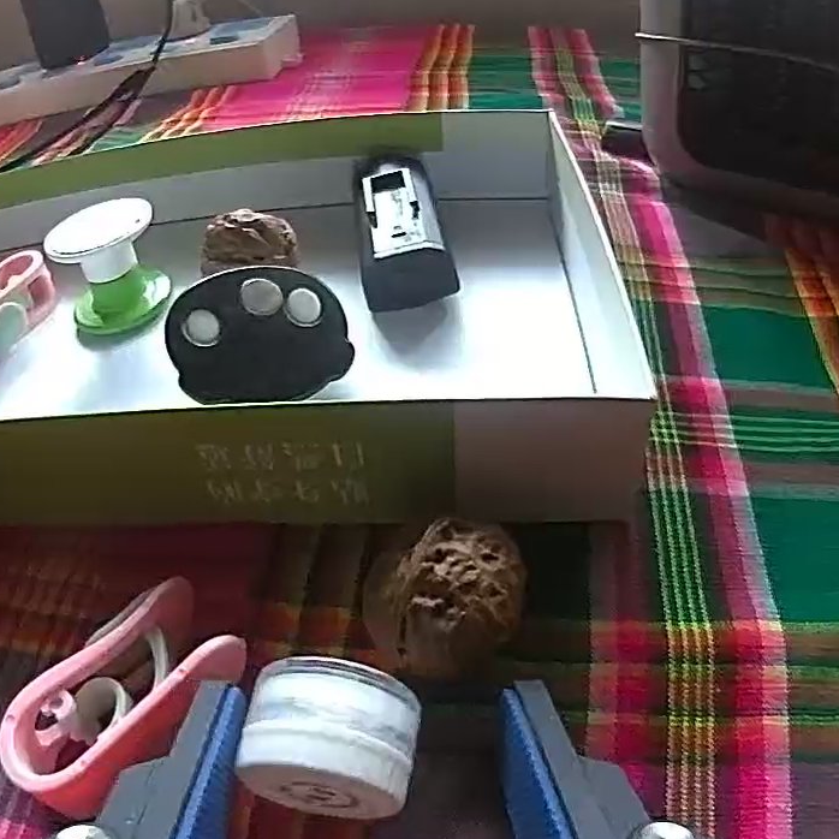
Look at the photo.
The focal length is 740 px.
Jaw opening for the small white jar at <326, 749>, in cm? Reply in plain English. The physical width of the small white jar at <326, 749> comes out to 2.6 centimeters.
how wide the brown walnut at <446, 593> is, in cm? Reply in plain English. Width-wise, the brown walnut at <446, 593> comes in at 2.8 centimeters.
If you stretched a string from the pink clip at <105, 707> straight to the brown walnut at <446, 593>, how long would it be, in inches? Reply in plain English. The Euclidean distance from the pink clip at <105, 707> to the brown walnut at <446, 593> measures 2.5 inches.
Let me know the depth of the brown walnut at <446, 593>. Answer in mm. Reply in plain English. The brown walnut at <446, 593> appears at a camera distance of 121 millimeters.
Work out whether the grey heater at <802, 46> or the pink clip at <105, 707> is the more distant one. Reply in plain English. Of the two, the grey heater at <802, 46> and the pink clip at <105, 707>, the farther is the grey heater.
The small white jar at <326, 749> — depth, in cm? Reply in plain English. The small white jar at <326, 749> lies at roughly 10.2 centimeters from the camera.
